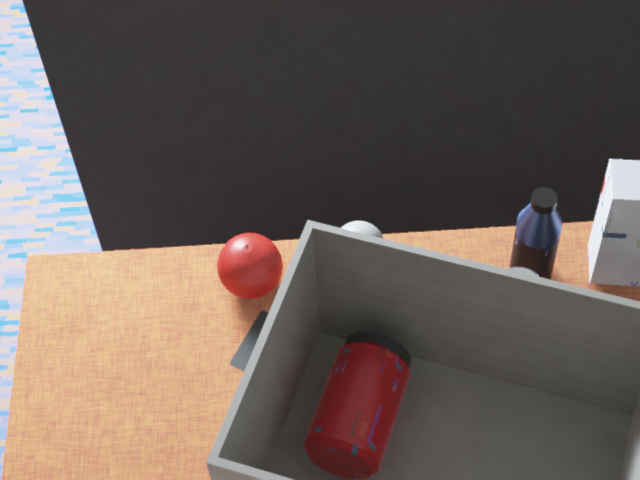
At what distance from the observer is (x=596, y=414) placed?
4.550 feet

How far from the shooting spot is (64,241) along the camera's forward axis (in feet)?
8.42

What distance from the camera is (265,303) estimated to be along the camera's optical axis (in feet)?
4.91

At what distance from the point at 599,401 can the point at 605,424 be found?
27 mm

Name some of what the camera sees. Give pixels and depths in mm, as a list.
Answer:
- jar (359, 406): 1306 mm

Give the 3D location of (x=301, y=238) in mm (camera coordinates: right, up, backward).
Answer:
(-20, 2, -1282)

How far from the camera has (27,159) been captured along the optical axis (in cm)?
270.6

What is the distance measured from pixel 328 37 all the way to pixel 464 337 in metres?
0.57

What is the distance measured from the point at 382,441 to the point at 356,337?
0.13 m

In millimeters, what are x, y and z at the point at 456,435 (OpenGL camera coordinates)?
(158, -226, -1377)

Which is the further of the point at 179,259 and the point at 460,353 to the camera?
the point at 179,259

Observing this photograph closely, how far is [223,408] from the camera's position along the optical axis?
4.633 feet

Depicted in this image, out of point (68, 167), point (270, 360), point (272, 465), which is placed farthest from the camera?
point (68, 167)

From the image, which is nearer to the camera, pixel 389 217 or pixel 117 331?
pixel 117 331

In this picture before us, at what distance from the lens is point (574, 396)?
1.39 metres

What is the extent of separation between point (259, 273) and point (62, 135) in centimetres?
142.5

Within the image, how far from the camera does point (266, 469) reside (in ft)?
4.46

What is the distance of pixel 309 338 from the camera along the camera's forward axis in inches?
55.68
